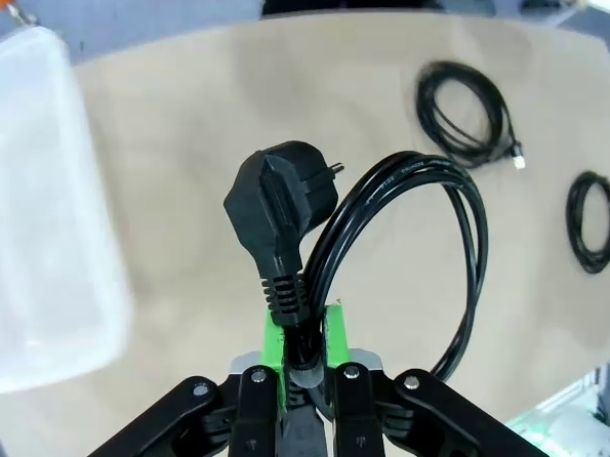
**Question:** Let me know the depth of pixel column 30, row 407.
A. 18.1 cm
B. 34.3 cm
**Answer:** B

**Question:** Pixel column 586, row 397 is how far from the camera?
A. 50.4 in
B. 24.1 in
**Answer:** B

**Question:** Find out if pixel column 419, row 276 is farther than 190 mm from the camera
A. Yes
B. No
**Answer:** A

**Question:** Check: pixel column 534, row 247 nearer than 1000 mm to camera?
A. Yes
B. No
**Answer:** A

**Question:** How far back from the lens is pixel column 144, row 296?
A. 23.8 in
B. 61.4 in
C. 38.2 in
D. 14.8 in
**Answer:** D

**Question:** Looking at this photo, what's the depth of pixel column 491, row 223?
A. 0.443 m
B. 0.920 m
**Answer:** A

